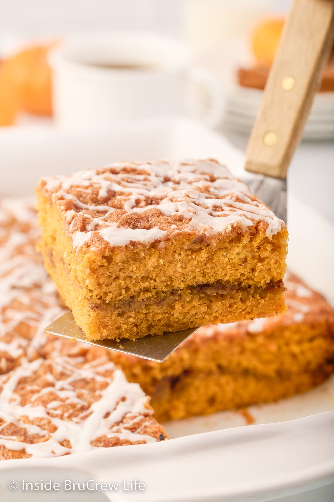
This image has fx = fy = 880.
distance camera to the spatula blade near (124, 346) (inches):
13.2
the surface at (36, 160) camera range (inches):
21.5
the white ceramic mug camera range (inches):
21.7
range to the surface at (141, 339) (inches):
13.4
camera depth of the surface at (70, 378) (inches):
15.3
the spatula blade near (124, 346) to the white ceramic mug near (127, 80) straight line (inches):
10.2
